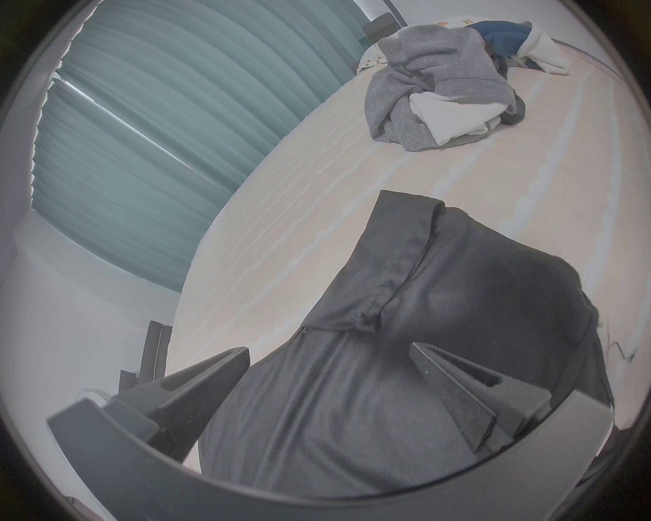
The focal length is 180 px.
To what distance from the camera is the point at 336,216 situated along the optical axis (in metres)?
0.233

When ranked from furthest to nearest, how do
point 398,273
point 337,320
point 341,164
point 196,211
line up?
point 196,211
point 341,164
point 337,320
point 398,273

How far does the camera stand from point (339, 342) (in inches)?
5.80

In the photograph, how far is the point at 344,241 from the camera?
7.97 inches

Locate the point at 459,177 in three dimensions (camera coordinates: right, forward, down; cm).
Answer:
(13.6, 14.0, -8.4)

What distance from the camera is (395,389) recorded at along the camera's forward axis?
103mm

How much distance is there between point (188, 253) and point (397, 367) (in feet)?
6.969

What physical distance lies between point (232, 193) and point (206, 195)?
0.229 m

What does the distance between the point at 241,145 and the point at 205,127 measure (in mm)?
299

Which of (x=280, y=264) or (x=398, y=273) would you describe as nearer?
(x=398, y=273)

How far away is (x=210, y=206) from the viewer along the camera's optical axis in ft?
4.317

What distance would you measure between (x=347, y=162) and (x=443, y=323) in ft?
0.928

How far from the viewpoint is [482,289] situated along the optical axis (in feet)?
0.297

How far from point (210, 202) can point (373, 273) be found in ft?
5.292

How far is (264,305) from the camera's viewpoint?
0.251 metres

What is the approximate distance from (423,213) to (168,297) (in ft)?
8.882

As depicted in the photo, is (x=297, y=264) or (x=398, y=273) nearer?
(x=398, y=273)

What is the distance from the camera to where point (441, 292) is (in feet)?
0.348

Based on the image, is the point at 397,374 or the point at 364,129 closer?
the point at 397,374

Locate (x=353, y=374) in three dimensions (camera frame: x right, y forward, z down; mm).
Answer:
(24, 127, 93)

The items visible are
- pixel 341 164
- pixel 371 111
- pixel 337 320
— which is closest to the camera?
pixel 337 320

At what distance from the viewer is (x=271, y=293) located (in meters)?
0.253

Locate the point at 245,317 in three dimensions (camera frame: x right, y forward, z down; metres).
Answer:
(-0.133, 0.272, 0.096)
